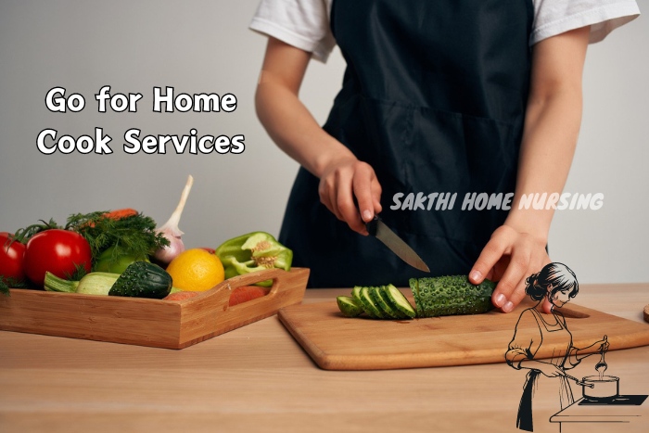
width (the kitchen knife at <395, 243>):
0.7 in
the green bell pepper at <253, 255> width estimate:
2.6 in
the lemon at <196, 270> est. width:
2.6 in
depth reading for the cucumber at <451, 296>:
41.3 in
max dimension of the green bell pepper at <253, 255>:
3.7 in
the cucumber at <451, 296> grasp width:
1.7 in
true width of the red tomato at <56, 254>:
2.9 in
